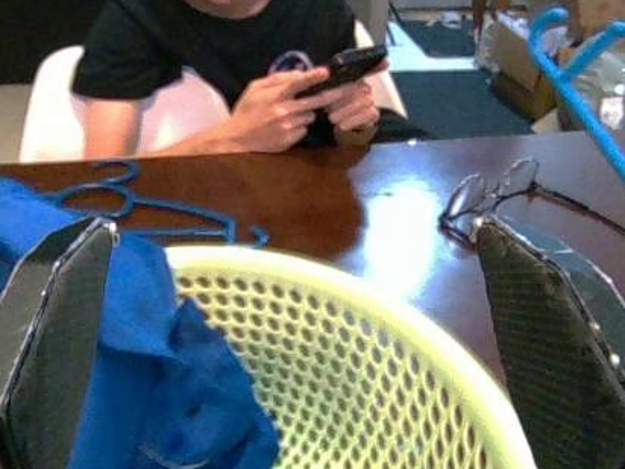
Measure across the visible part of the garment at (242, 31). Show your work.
Physical span ≈ 40.8 cm
Endpoints: (85, 44), (354, 23)
Apparent span = √((354 − 85)² + (44 − 23)²) = 270 px
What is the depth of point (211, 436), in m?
0.320
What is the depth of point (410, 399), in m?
0.297
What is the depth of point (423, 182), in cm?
62.2
